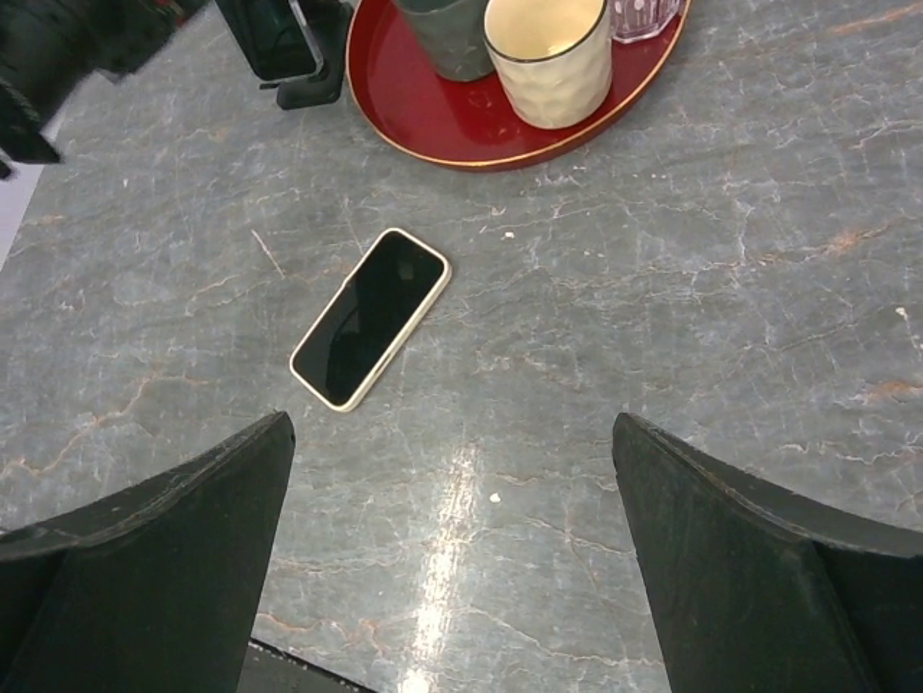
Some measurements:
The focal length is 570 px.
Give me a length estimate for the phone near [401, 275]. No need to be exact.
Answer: 0.15 m
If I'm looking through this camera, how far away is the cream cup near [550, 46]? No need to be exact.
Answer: 0.38 m
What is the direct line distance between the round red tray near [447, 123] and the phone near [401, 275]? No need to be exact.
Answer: 0.15 m
